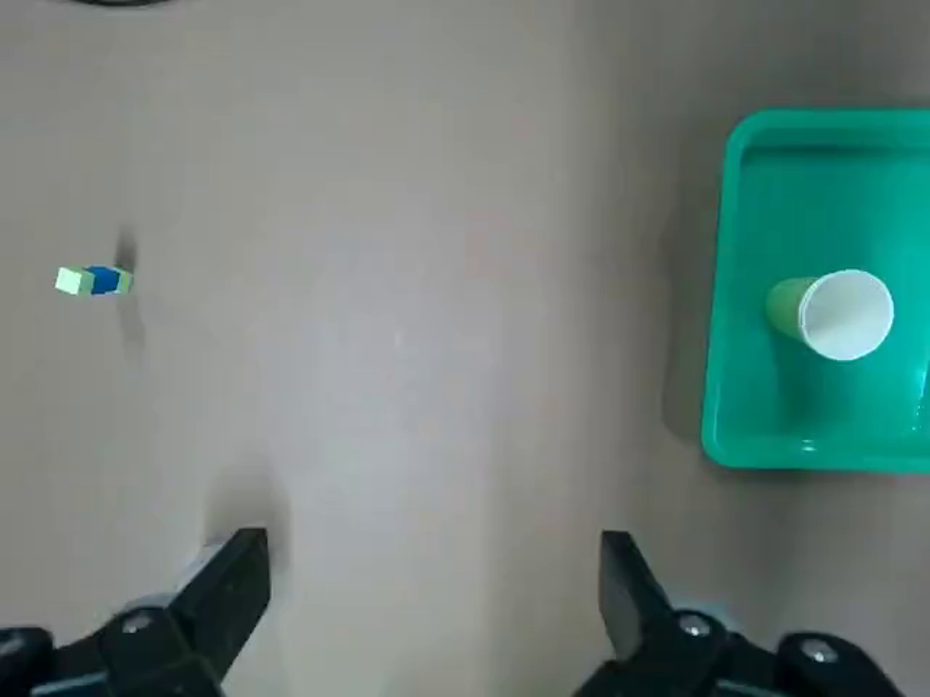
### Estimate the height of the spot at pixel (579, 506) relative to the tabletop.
0.000m.

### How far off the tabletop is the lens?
0.568m.

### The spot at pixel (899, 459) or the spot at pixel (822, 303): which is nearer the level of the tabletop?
The spot at pixel (899, 459).

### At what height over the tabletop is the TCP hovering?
0.425m.

